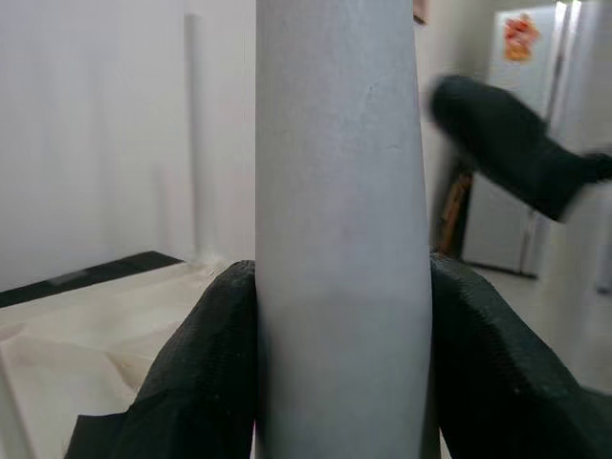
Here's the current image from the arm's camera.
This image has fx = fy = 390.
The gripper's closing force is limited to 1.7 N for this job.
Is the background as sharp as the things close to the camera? No, the background is noticeably blurrier than the things up close.
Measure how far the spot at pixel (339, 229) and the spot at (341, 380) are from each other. Approximately 2.6 centimeters.
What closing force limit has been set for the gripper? The gripper's closing force is limited to 1.7 N.
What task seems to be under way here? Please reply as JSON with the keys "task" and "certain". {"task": "gripping or handling an upright grey cylindrical object", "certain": false}
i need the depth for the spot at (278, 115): Approximately 7.5 centimeters.
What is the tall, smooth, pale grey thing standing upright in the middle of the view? It looks like a pale grey cylinder or tube, though its exact purpose isn't clear.
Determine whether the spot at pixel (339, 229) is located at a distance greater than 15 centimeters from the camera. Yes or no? No.
